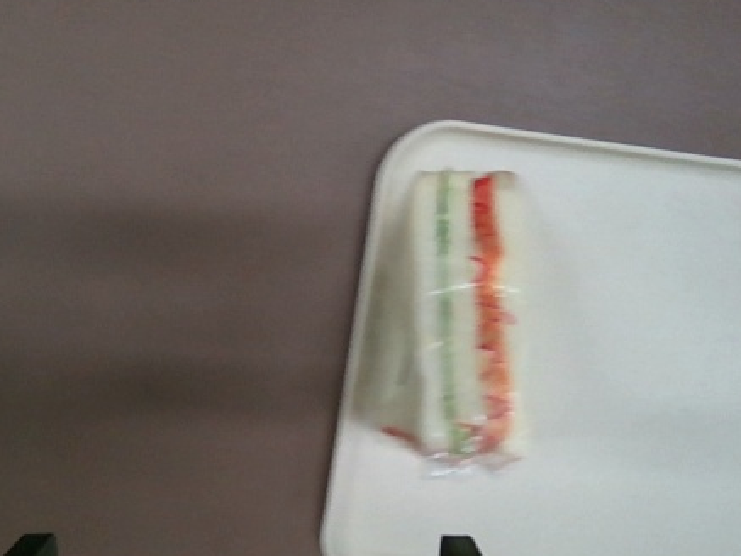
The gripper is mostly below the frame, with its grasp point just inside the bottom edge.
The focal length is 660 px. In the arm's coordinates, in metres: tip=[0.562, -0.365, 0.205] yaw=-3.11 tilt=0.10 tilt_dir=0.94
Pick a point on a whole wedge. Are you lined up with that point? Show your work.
Whole wedge: pixel (472, 319)
Spot straight below the gripper: (302, 340)
Error right in the image ≈ 0.079 m
Error up in the image ≈ 0.027 m
Image right, in the arm's axes = (cos(yaw), sin(yaw)) = (cos(-3.11), sin(-3.11)) = (-1.000, -0.032)
Image up, in the arm's axes = (-sin(yaw), cos(yaw)) = (0.032, -1.000)
Move = error right × image right + error up × image up = 0.079 × (-1.000, -0.032) + 0.027 × (0.032, -1.000) = (-0.078, -0.030) m
New position = tip + move = (0.562, -0.365) + (-0.078, -0.030) = (0.484, -0.395) m
Distance to move = √((-0.078)² + (-0.030)²) = 0.084 m
Lined up (within 0.02 m)? 0.084 ≥ 0.02, so no
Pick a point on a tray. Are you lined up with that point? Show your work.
Tray: pixel (672, 431)
Spot straight below the gripper: (302, 340)
Error right in the image ≈ 0.204 m
Error up in the image ≈ -0.050 m
Image right, in the arm's axes = (cos(yaw), sin(yaw)) = (cos(-3.11), sin(-3.11)) = (-1.000, -0.032)
Image up, in the arm's axes = (-sin(yaw), cos(yaw)) = (0.032, -1.000)
Move = error right × image right + error up × image up = 0.204 × (-1.000, -0.032) + (-0.050) × (0.032, -1.000) = (-0.206, 0.043) m
New position = tip + move = (0.562, -0.365) + (-0.206, 0.043) = (0.356, -0.322) m
Distance to move = √((-0.206)² + 0.043²) = 0.210 m
Lined up (within 0.02 m)? 0.210 ≥ 0.02, so no
